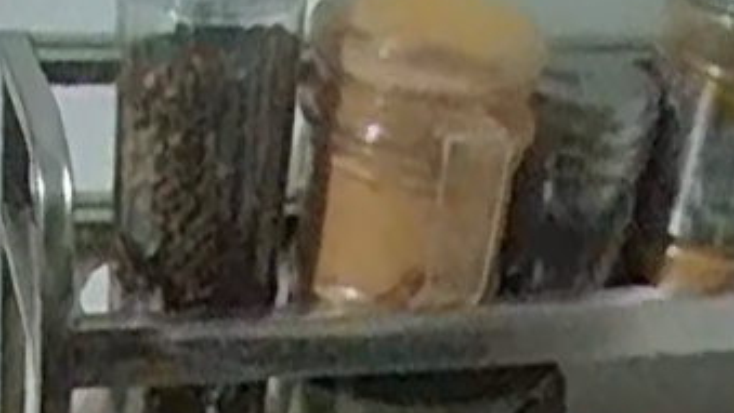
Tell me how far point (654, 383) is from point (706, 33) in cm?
12.0

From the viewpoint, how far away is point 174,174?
1.387 ft

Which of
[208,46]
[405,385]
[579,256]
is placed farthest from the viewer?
[579,256]

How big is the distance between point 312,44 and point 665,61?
0.127 meters

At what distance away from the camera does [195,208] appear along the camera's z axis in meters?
0.433

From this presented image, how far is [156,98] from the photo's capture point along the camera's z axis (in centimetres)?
41.0

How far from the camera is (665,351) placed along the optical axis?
50.4cm

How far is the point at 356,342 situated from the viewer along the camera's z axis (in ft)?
1.468

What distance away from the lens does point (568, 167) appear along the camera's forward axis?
48.8 centimetres

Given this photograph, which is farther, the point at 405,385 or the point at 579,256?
the point at 579,256

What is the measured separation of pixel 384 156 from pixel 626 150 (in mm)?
92

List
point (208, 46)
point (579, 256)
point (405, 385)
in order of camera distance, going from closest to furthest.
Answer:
1. point (208, 46)
2. point (405, 385)
3. point (579, 256)

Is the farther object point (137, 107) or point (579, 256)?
point (579, 256)

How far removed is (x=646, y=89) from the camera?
1.610 ft

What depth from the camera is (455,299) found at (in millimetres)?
424

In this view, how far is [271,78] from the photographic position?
0.427 metres

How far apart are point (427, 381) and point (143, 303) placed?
0.092m

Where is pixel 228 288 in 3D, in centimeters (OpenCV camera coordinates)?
(-4.3, 2.6, 45.1)

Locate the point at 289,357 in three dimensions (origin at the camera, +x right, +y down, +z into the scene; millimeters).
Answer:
(-24, 46, 442)

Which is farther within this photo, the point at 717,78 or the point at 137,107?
the point at 717,78

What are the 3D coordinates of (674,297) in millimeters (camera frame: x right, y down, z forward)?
(106, 31, 510)

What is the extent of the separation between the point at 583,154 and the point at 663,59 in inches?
1.61

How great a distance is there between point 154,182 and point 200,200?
16 millimetres
